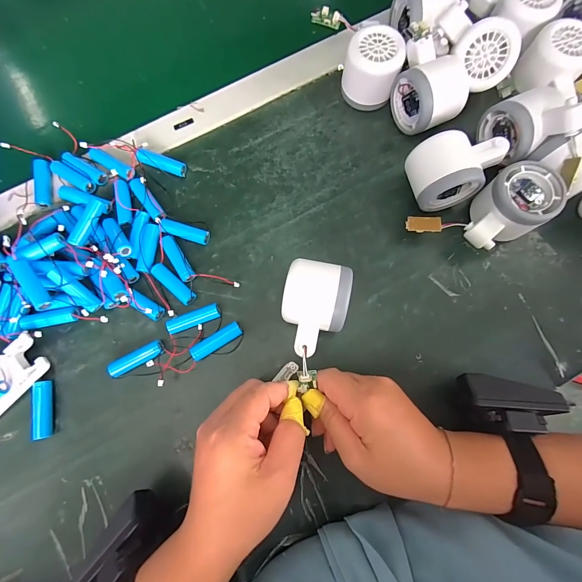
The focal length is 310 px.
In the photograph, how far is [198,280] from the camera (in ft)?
1.024

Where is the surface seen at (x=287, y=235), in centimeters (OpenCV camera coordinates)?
(-0.4, -5.9, 32.2)

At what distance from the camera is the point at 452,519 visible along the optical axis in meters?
0.225

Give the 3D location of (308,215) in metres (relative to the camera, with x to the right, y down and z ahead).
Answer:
(0.018, -0.080, 0.325)

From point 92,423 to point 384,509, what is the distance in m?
0.272

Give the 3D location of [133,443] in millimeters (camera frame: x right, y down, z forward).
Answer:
(-146, 142, 283)

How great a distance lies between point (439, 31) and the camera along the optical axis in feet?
1.017

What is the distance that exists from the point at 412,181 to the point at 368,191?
44mm

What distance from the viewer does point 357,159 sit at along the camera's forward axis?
338 millimetres

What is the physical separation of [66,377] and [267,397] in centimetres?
21.1

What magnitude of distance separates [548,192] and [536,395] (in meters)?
0.176

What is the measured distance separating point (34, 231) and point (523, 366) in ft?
1.597

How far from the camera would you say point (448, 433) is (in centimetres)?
24.1

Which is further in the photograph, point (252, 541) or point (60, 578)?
point (60, 578)

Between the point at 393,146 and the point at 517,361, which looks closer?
the point at 517,361

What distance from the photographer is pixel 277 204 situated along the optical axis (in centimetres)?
32.8

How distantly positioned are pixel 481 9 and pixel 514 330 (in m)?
0.357

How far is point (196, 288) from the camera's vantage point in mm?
311

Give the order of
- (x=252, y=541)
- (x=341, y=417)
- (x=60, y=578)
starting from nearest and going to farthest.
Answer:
1. (x=252, y=541)
2. (x=341, y=417)
3. (x=60, y=578)

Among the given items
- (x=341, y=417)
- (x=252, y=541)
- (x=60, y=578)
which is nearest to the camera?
(x=252, y=541)

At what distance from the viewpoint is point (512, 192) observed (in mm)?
276

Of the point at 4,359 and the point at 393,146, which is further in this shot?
the point at 393,146

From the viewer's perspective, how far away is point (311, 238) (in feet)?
1.054
